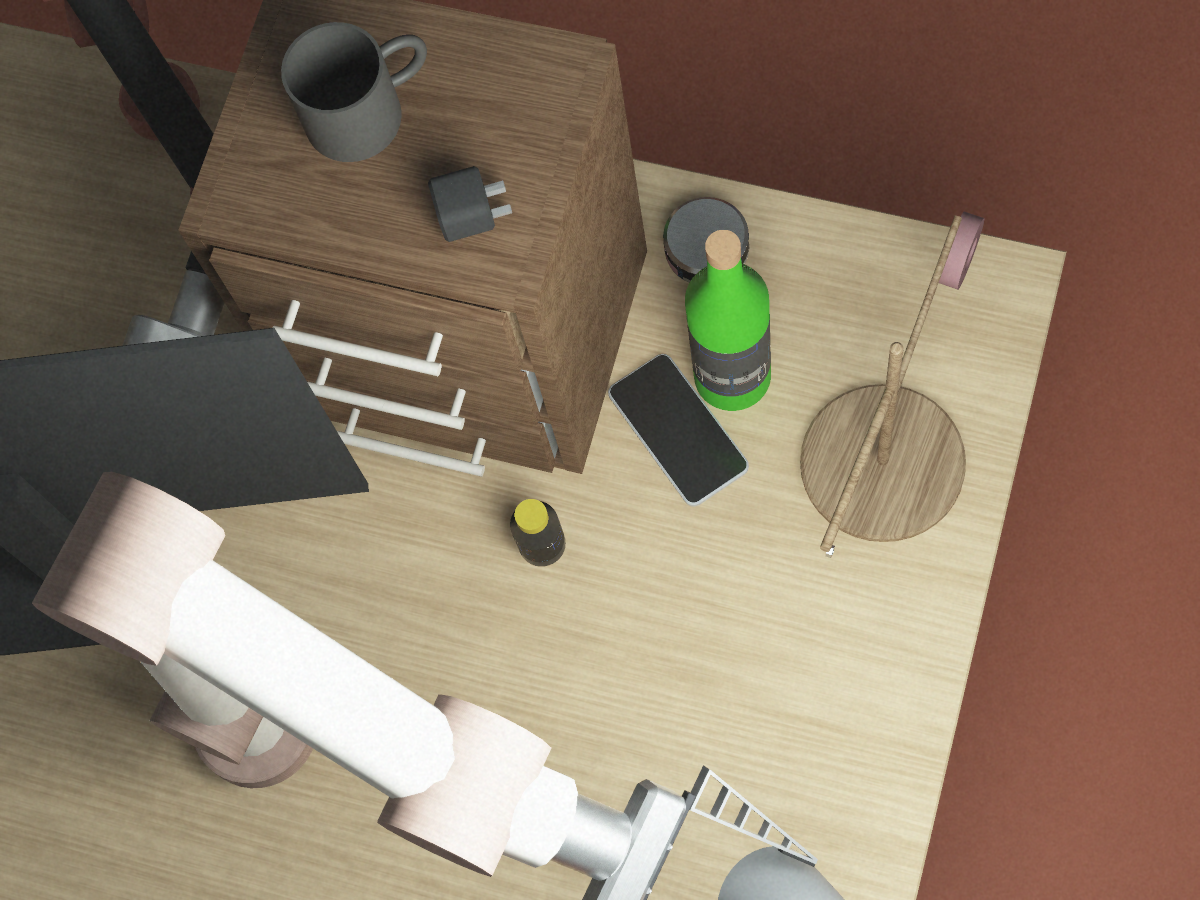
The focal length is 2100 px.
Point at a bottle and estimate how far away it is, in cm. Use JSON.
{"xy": [537, 532], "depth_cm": 194.2}
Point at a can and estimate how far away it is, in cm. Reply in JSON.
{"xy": [695, 230], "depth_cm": 208.2}
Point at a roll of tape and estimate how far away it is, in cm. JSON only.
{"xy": [962, 250], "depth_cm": 188.8}
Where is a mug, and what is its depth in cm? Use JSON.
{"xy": [340, 81], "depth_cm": 174.1}
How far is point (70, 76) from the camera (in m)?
2.24
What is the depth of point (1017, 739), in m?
2.75
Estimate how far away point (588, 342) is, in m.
1.92
